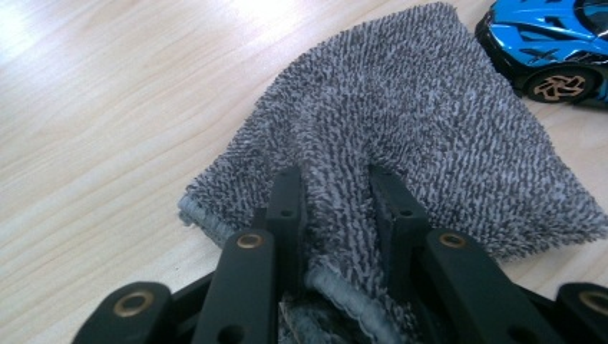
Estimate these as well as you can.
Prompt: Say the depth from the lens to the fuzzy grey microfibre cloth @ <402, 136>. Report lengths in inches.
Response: approx. 3.8in

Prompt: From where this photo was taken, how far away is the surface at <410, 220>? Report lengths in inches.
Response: approx. 2.7in

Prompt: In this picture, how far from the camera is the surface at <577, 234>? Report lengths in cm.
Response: approx. 8.1cm

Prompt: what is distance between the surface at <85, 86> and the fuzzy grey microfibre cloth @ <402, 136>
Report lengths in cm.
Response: approx. 18.3cm

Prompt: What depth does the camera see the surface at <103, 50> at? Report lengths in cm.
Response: approx. 19.0cm

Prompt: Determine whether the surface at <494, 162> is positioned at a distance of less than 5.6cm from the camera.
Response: nope

